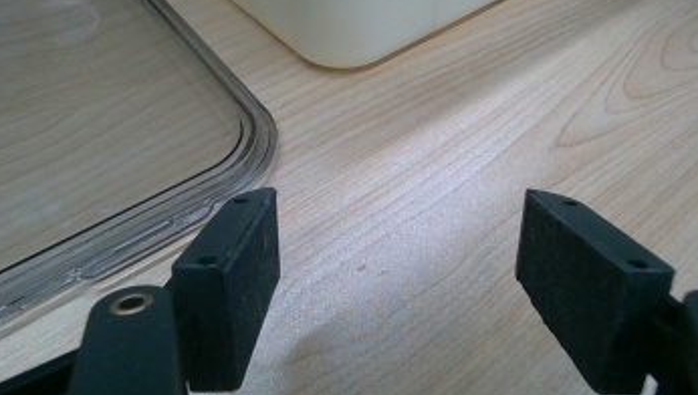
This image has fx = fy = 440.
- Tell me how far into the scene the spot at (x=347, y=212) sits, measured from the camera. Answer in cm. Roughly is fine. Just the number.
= 14
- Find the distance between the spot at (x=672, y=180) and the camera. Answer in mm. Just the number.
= 149
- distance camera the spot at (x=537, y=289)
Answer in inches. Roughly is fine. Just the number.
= 4
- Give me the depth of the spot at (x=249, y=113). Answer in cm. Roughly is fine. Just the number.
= 17
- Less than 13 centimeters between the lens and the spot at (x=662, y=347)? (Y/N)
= Y
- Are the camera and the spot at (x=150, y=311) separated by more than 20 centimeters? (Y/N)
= N
